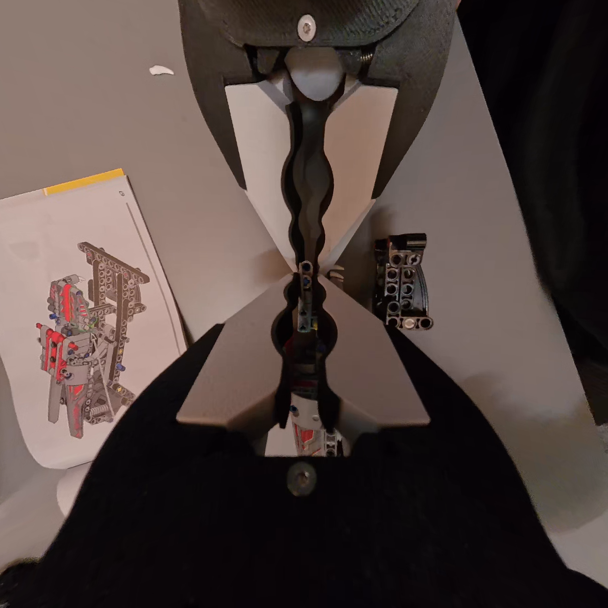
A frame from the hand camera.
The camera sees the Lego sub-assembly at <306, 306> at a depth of 141 mm.
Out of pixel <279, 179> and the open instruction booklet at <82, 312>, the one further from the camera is the open instruction booklet at <82, 312>.
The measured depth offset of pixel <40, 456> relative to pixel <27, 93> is 28 mm.
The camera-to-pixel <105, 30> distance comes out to 152 mm.
